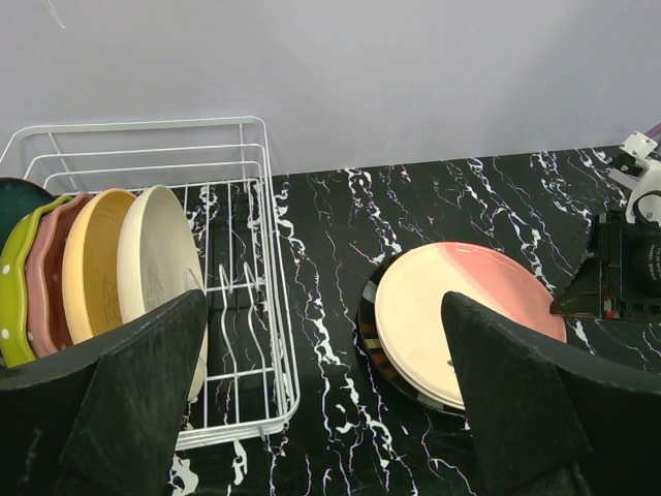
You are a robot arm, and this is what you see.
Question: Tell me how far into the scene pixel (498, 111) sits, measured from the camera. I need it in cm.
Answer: About 64.1 cm.

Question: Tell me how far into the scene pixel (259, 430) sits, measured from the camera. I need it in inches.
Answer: About 13.3 in.

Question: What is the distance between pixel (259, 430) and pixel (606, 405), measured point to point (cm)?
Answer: About 31.9 cm.

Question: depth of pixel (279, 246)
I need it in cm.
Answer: About 54.5 cm.

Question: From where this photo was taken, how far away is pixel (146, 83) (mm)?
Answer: About 488 mm.

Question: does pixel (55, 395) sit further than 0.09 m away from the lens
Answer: No.

